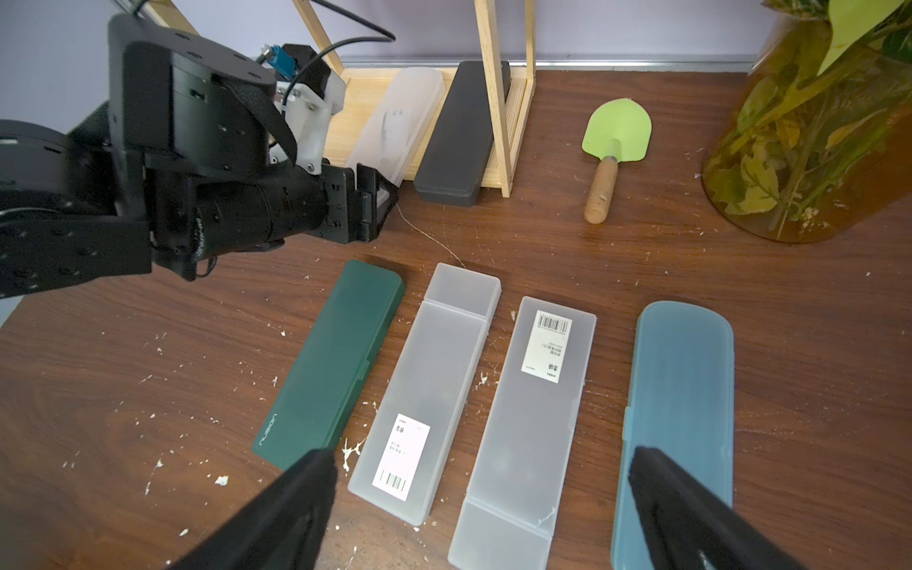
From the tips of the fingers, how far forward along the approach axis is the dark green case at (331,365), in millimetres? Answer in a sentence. The fingertips would draw level with the dark green case at (331,365) after a forward move of 195 mm.
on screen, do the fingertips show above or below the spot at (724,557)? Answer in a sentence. The fingertips appear above the spot at (724,557) in the 2D image.
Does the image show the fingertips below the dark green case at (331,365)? Yes.
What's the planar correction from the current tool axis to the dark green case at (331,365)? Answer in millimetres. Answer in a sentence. It's 145 mm to the left and 126 mm down in the gripper's frame.
